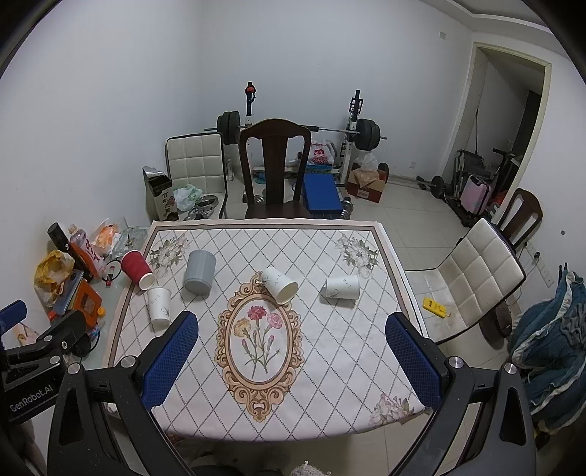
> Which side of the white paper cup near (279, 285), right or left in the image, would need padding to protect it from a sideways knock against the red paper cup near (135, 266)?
left
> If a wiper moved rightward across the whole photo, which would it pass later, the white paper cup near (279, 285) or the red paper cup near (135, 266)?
the white paper cup
